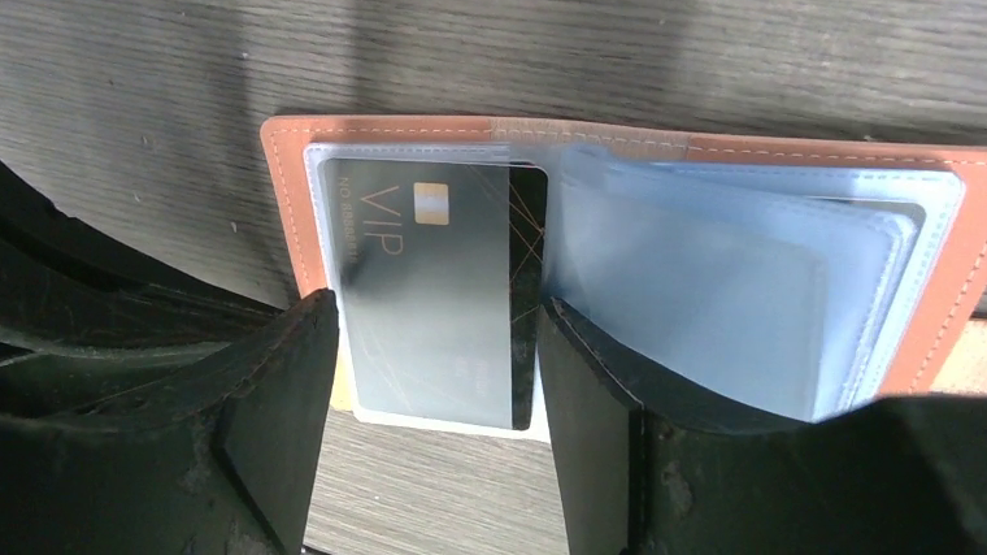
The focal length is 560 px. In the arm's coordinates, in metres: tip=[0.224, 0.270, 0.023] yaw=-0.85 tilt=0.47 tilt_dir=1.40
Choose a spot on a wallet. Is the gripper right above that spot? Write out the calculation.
Wallet: at (729, 190)
Going straight down, the gripper lands at: (437, 305)
Error right in the picture ≈ 0.063 m
Error up in the picture ≈ 0.042 m
Picture right, in the arm's axes = (cos(yaw), sin(yaw)) = (cos(-0.85), sin(-0.85)) = (0.660, -0.751)
Picture up, in the arm's axes = (-sin(yaw), cos(yaw)) = (0.751, 0.660)
Move = error right * picture right + error up * picture up = 0.063 * (0.660, -0.751) + 0.042 * (0.751, 0.660) = (0.073, -0.020) m
New position = tip + move = (0.224, 0.270) + (0.073, -0.020) = (0.297, 0.250) m
Distance to move = sqrt(0.073^2 + (-0.020)^2) = 0.076 m
Lined up (within 0.02 m)? 0.076 >= 0.02, so no
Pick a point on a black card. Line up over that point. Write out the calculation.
Black card: at (434, 222)
Going straight down, the gripper lands at: (437, 305)
Error right in the picture ≈ -0.001 m
Error up in the picture ≈ 0.025 m
Picture right, in the arm's axes = (cos(yaw), sin(yaw)) = (cos(-0.85), sin(-0.85)) = (0.660, -0.751)
Picture up, in the arm's axes = (-sin(yaw), cos(yaw)) = (0.751, 0.660)
Move = error right * picture right + error up * picture up = -0.001 * (0.660, -0.751) + 0.025 * (0.751, 0.660) = (0.018, 0.017) m
New position = tip + move = (0.224, 0.270) + (0.018, 0.017) = (0.242, 0.287) m
Distance to move = sqrt(0.018^2 + 0.017^2) = 0.025 m
Lined up to begin with (within 0.02 m)? 0.025 >= 0.02, so no
